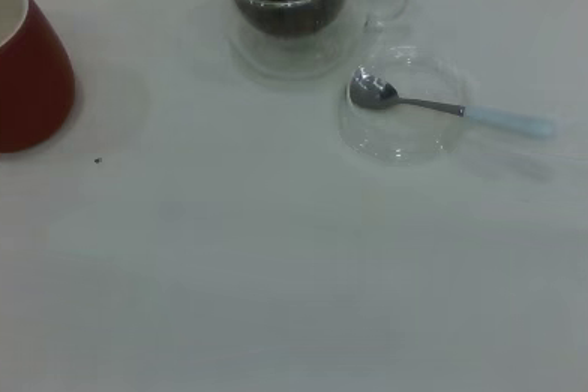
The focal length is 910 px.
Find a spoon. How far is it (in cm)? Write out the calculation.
Location: (371, 93)
Edges: (348, 84), (544, 137)
Span in pixels = sqrt((544 - 348)^2 + (137 - 84)^2) = 203 px
True span ≈ 13.1 cm
Depth = focal length * true span / span in pixels = 910 * 13.1 / 203 = 58.7 cm
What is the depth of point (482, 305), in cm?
52.1
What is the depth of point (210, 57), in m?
0.64
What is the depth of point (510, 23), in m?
0.63
